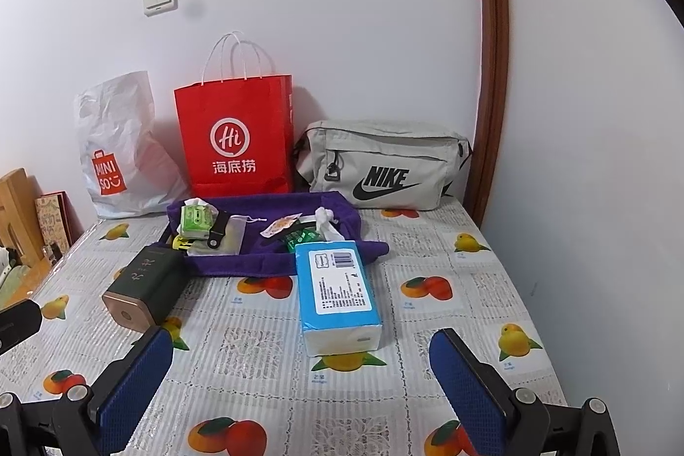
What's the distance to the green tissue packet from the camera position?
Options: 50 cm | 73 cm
50 cm
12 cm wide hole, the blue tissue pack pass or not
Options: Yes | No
Yes
